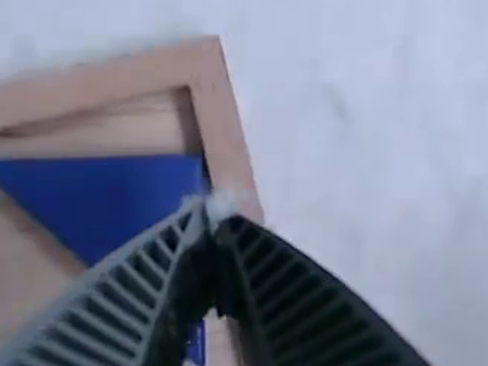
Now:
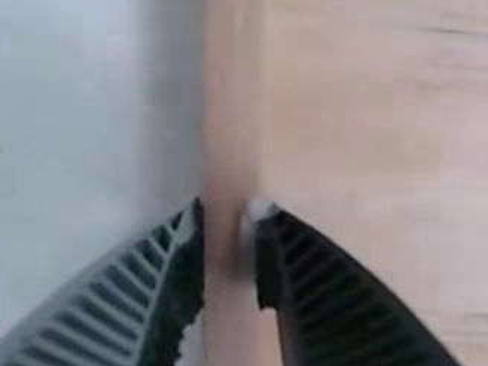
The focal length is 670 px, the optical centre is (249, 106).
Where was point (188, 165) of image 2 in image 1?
out of view
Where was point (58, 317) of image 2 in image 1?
on the gripper
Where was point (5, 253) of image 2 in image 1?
out of view
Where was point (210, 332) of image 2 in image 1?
out of view
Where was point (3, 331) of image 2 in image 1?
out of view
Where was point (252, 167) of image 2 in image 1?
out of view
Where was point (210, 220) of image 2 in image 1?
out of view
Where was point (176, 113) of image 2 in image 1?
out of view
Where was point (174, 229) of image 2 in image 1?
out of view
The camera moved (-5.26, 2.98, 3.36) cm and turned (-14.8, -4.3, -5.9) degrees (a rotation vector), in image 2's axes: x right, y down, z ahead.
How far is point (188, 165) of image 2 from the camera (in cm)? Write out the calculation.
Same point in image 1: out of view, so can't triangulate
Depth by eye ≈ 13.5 cm
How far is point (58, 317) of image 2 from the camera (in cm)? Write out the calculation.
Same point in image 1: it moves with the camera, so can't triangulate
Depth by eye ≈ 9.5 cm
